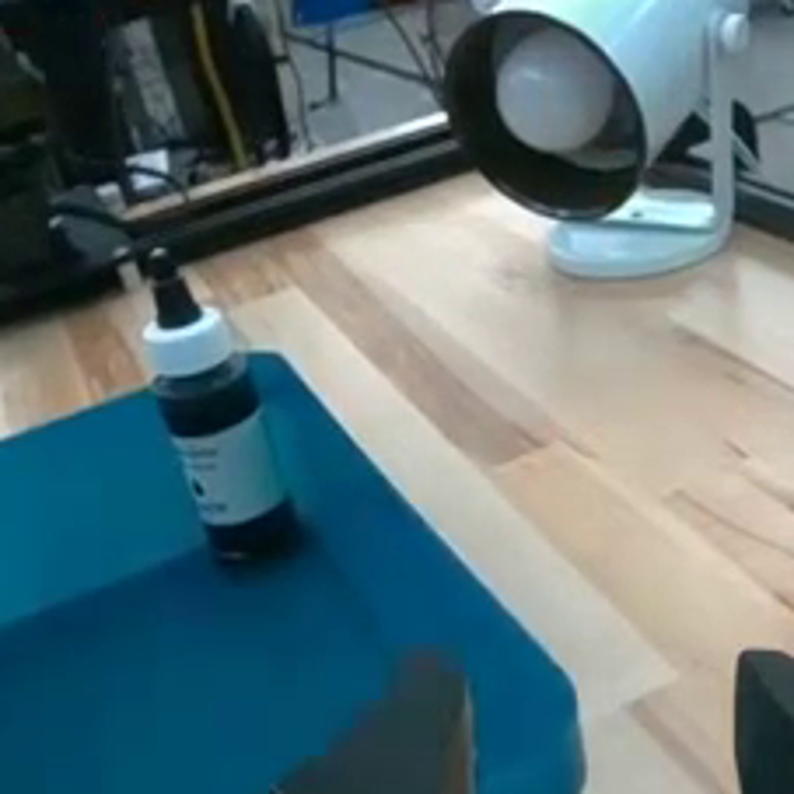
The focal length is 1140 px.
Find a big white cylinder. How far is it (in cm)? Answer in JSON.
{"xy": [596, 54], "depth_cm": 53.0}
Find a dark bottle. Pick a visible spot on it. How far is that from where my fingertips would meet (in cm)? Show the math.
Where the fingertips would meet: pixel (607, 690), depth: about 10.9 cm
Dark bottle: pixel (208, 435), depth: about 39.7 cm
Forward = object depth - fingertip depth = 39.7 - 10.9 = 28.8 cm
Right of the fingertips: about -11.1 cm
Down from the fingertips: about -4.0 cm
Straight-line distance = sqrt(forward^2 + right^2 + down^2) = sqrt(28.8^2 + (-11.1)^2 + (-4.0)^2) = 31.1 cm
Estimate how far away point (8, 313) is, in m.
0.711
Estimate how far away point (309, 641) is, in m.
0.390
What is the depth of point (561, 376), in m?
0.520
